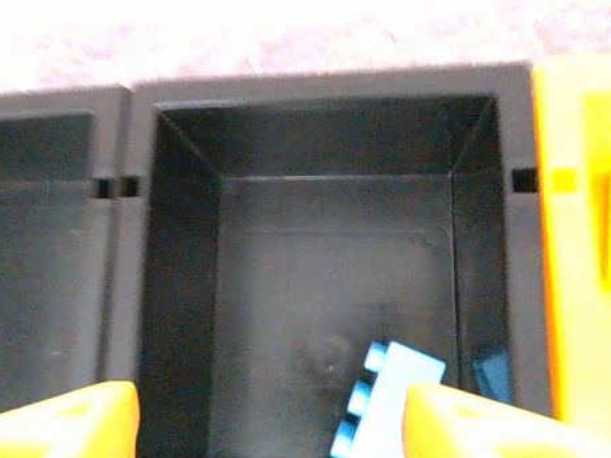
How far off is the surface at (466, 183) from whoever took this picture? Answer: 19.4 cm
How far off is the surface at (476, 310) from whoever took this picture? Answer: 18.1 cm
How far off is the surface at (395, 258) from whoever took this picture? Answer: 21.8 cm
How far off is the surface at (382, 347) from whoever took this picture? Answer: 18.8 cm
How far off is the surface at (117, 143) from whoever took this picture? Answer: 15.8 cm
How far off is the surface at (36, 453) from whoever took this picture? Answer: 6.8 cm
